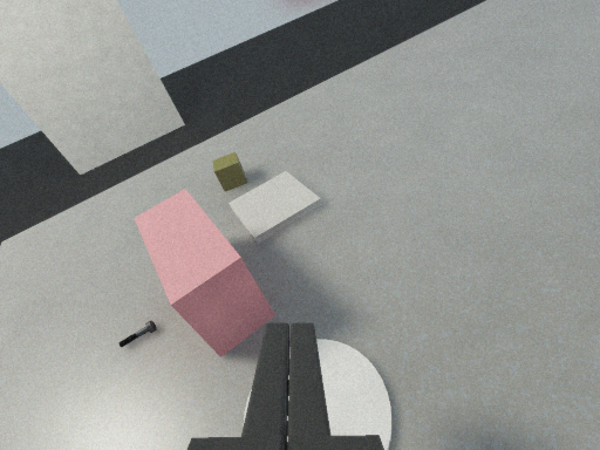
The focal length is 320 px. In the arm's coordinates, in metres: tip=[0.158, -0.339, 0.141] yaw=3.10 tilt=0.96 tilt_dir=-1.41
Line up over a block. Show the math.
Block: pixel (203, 273)
Where the gripper would land, going straight down: (323, 399)
Error right in the picture: about -0.058 m
Error up in the picture: about 0.058 m
Picture right, in the arm's axes = (cos(yaw), sin(yaw)) = (cos(3.10), sin(3.10)) = (-0.999, 0.042)
Picture up, in the arm's axes = (-sin(yaw), cos(yaw)) = (-0.042, -0.999)
Move = error right * picture right + error up * picture up = -0.058 * (-0.999, 0.042) + 0.058 * (-0.042, -0.999) = (0.056, -0.060) m
New position = tip + move = (0.158, -0.339) + (0.056, -0.060) = (0.214, -0.399) m
Length of the move = sqrt(0.056^2 + (-0.060)^2) = 0.082 m
Lined up before the move (within 0.02 m)? 0.082 >= 0.02, so no
